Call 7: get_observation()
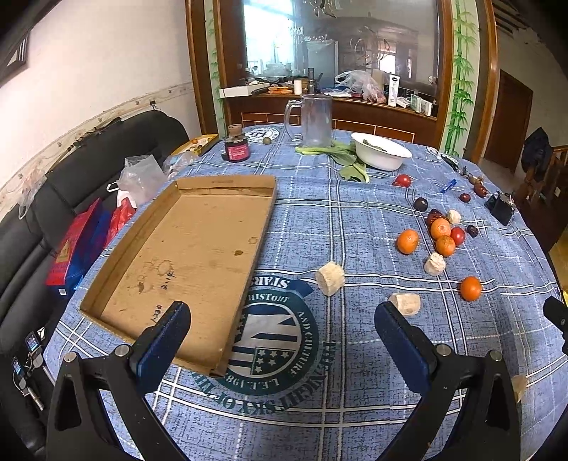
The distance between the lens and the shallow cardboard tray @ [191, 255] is 277 mm.
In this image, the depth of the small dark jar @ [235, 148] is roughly 476 mm.
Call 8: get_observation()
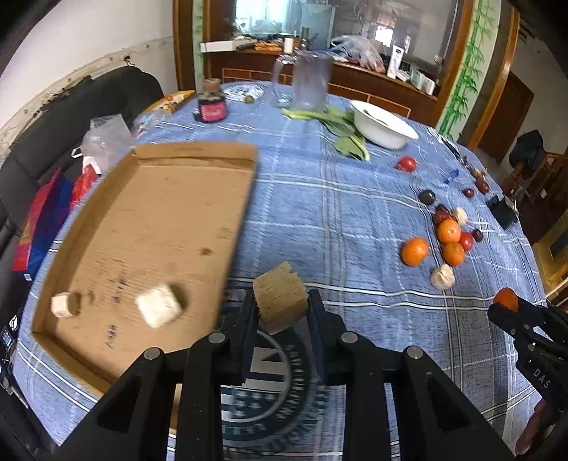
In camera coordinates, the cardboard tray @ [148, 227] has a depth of 214 mm.
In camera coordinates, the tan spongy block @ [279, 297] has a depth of 105 mm.
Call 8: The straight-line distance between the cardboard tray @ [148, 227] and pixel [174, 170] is 107 mm.
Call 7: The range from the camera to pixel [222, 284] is 243 mm.
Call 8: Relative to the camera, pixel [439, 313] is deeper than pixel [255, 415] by 60 mm.
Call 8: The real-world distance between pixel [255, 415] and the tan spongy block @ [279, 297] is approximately 111 mm.
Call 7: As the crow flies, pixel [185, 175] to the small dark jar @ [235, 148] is 135 mm.
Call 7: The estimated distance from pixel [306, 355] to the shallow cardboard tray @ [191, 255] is 193 mm.
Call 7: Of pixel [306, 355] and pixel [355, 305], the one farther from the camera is pixel [355, 305].
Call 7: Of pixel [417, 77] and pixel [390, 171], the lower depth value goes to pixel [390, 171].
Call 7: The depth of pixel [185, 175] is 448 mm.
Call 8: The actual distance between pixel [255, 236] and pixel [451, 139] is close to 1256 mm.
